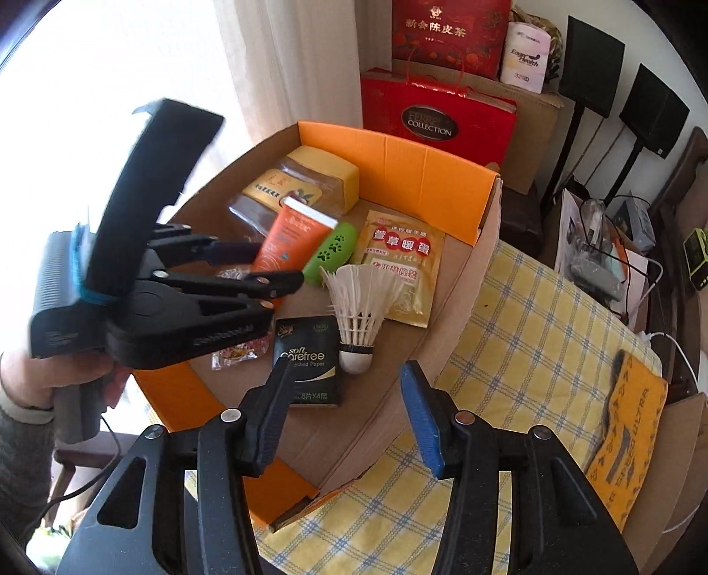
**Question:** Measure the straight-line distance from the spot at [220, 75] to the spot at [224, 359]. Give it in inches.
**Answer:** 12.3 inches

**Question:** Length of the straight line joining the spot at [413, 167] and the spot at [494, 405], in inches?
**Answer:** 9.2 inches

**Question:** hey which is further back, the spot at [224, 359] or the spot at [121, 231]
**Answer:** the spot at [224, 359]

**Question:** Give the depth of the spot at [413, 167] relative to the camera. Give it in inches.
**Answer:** 9.5 inches

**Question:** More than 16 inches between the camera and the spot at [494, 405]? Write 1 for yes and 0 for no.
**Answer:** 0

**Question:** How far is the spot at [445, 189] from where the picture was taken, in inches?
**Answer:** 9.3 inches

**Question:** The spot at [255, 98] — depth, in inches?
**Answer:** 9.5 inches

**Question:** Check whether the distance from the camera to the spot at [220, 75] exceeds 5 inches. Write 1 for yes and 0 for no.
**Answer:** 1

